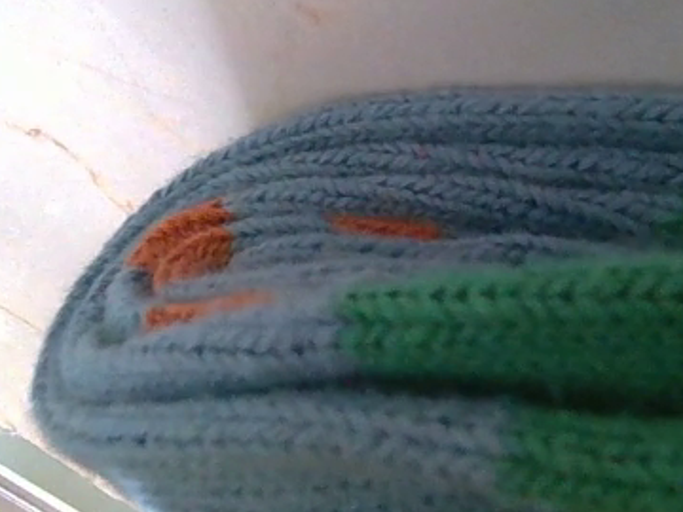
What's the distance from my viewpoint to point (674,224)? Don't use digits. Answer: six centimetres
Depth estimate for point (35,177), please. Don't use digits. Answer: nine centimetres
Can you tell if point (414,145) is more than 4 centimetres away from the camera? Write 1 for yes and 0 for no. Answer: 1
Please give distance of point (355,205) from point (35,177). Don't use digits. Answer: four centimetres
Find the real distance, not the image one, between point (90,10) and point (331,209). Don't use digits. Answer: three centimetres
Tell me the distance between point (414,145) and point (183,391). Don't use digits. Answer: three centimetres
